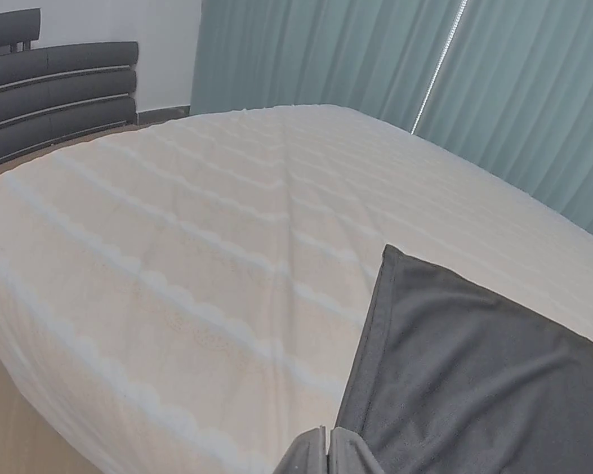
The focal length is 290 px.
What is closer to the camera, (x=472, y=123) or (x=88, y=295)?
(x=88, y=295)

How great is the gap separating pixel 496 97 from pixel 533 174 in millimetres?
474

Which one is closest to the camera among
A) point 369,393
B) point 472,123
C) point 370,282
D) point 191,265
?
point 369,393

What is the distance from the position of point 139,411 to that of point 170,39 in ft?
7.619

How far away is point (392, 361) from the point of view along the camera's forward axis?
209 millimetres

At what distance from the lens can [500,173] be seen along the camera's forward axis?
56.33 inches

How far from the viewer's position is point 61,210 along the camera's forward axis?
27.6 cm

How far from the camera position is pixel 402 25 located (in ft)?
4.526

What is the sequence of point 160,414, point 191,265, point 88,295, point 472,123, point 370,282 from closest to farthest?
point 160,414
point 88,295
point 191,265
point 370,282
point 472,123

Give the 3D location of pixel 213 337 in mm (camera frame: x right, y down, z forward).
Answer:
(-61, 71, 200)

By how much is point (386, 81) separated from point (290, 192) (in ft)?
4.928

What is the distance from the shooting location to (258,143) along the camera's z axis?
22.30 inches

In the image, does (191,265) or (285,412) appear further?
(191,265)

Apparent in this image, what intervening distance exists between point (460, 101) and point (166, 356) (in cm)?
176.4

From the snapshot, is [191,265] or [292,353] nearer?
[292,353]

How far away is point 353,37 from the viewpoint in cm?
153.3

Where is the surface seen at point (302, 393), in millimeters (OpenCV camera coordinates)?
(3, 105, 179)

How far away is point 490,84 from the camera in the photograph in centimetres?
128.8

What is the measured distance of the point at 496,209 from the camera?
673 mm

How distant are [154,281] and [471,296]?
13.08 inches

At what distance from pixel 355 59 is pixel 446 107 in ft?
1.928

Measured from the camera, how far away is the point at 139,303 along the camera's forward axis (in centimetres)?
21.0

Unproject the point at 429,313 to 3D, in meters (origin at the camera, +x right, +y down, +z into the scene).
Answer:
(0.132, 0.074, 0.264)
